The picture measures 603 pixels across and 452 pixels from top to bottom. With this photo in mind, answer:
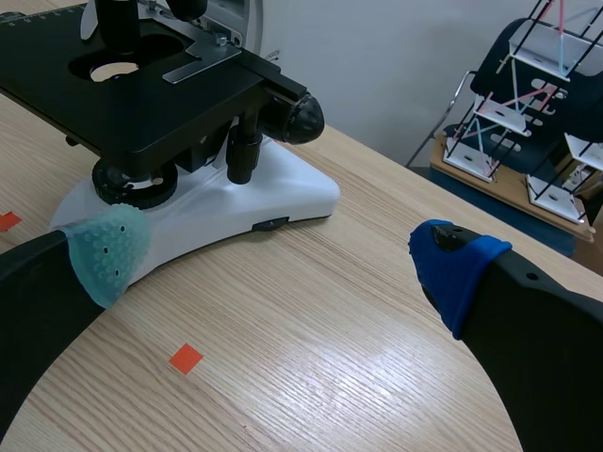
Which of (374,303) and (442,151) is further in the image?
(442,151)

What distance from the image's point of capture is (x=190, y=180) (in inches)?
12.72

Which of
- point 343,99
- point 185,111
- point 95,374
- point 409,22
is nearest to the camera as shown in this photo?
point 185,111

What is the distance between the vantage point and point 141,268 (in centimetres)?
30.8

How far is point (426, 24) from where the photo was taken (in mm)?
1158

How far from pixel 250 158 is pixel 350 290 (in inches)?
6.81

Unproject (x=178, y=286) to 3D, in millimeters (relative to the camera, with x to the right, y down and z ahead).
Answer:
(-118, 57, 337)

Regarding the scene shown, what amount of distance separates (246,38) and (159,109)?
4.33 inches

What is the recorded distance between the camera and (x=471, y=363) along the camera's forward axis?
14.23 inches

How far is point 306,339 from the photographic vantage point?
336mm

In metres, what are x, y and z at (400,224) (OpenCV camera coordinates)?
(0.117, 0.001, 0.464)

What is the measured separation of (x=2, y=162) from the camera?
375mm

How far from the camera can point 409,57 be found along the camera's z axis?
1.238 meters

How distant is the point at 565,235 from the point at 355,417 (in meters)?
1.029

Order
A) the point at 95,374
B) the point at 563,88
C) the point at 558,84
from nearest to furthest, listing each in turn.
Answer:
1. the point at 95,374
2. the point at 558,84
3. the point at 563,88

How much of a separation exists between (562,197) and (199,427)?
1220 millimetres

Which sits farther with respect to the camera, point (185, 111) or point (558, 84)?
point (558, 84)

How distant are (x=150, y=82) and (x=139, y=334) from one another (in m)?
0.200

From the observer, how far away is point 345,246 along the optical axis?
41.9cm

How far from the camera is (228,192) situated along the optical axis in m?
0.346

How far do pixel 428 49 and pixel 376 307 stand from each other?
112.8cm

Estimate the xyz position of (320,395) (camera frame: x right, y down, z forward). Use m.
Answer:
(0.011, 0.144, 0.306)
